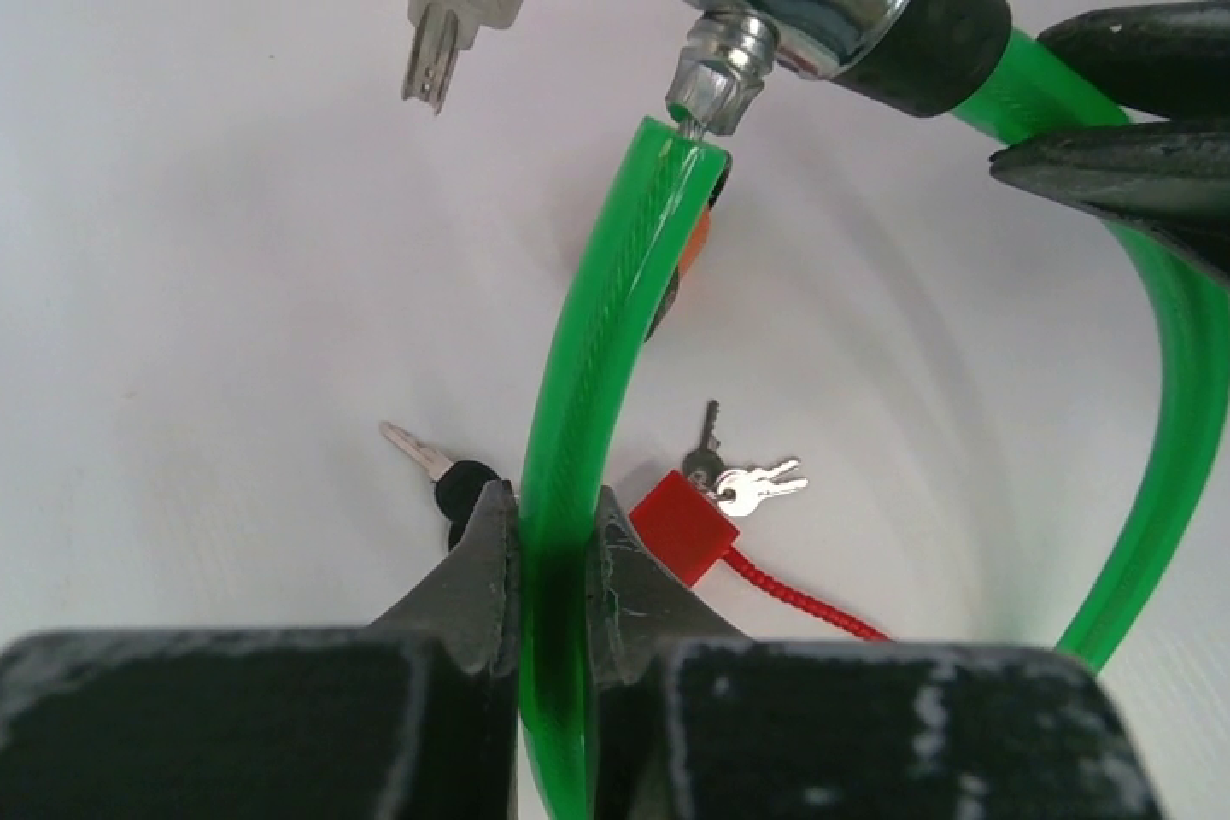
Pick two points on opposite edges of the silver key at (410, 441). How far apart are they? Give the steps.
Real span ≈ 2.7 cm
Edge pixels: (392, 423), (443, 472)
Apparent span = √((443 − 392)² + (472 − 423)²) = 71 px
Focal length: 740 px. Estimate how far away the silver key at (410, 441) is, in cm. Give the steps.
Distance from the camera = focal length × real span / apparent span = 740 × 2.7 / 71 = 28.1 cm
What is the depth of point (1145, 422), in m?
0.26
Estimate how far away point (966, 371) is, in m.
0.27
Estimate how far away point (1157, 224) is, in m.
0.11
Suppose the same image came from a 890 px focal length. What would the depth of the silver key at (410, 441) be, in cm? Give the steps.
Distance from the camera = focal length × real span / apparent span = 890 × 2.7 / 71 = 33.8 cm
